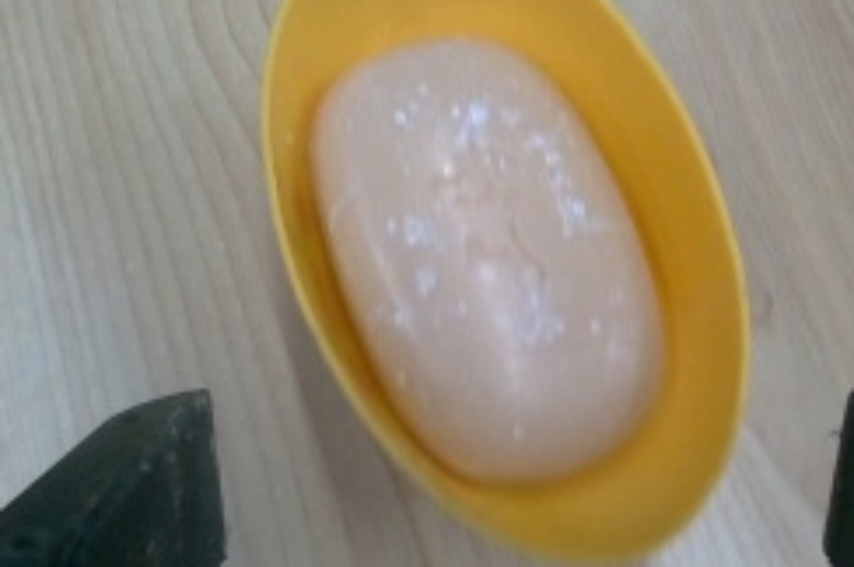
- Report the longest visible dimension of the peach-coloured oval soap bar. (in centimetres) Return JSON.
- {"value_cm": 8.7}
- Jaw opening for the peach-coloured oval soap bar? (in centimetres) Return JSON.
- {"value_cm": 5.5}
- Let me know the depth of the yellow dish. (in centimetres) Return JSON.
- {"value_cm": 13.6}
